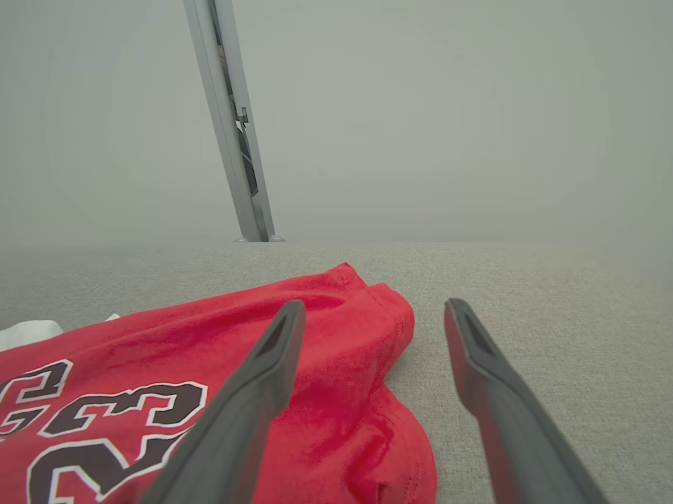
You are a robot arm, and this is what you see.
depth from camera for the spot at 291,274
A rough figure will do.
37 centimeters, roughly.
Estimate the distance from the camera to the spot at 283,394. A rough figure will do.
It's about 8 centimeters away.
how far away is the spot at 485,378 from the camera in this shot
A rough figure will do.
It's about 7 centimeters away.
